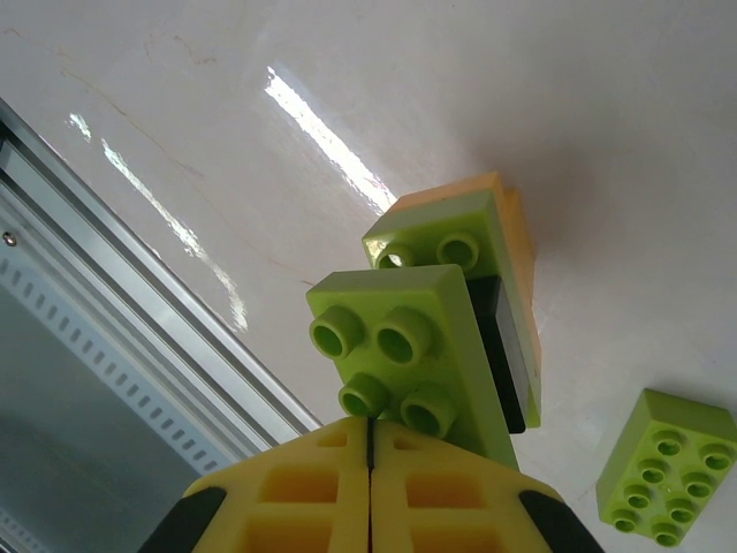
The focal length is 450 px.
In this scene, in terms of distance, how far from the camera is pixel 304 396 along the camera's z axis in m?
0.26

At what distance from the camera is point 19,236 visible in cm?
28.9

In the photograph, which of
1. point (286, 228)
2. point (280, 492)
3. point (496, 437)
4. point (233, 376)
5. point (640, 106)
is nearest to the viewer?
point (280, 492)

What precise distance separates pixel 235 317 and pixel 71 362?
17.1cm

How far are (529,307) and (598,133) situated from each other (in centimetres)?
6.7

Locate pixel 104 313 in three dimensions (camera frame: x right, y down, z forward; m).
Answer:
(-0.171, 0.024, 0.293)

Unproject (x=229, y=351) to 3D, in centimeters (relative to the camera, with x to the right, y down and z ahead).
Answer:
(-8.1, 4.5, 26.8)

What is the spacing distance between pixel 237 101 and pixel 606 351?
18.9cm

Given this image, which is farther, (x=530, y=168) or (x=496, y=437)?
(x=530, y=168)

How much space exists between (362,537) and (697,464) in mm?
181

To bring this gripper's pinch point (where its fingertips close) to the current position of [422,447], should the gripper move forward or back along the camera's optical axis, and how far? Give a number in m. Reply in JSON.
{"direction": "back", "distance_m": 0.017}

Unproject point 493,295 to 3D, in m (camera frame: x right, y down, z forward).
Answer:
(0.028, 0.004, 0.101)

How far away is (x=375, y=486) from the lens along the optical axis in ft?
0.21

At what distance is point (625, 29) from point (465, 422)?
0.437ft

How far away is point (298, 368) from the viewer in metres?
0.25

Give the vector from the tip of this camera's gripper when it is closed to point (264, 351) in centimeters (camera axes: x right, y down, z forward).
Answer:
(-5.9, 0.9, 16.3)

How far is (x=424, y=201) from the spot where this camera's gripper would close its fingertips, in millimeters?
65

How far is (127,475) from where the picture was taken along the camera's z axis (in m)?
0.38

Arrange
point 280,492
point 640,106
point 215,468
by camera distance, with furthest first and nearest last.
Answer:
point 215,468 > point 640,106 > point 280,492

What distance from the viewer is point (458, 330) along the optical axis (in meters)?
0.08

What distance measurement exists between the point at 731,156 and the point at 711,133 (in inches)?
0.40

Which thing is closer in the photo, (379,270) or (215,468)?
(379,270)

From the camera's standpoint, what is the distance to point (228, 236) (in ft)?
0.75

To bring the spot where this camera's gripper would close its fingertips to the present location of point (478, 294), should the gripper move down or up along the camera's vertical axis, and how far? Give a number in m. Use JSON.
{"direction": "up", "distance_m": 0.030}

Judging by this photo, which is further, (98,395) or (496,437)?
(98,395)

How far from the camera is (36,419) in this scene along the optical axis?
39.3 cm

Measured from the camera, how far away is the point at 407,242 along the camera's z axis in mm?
111
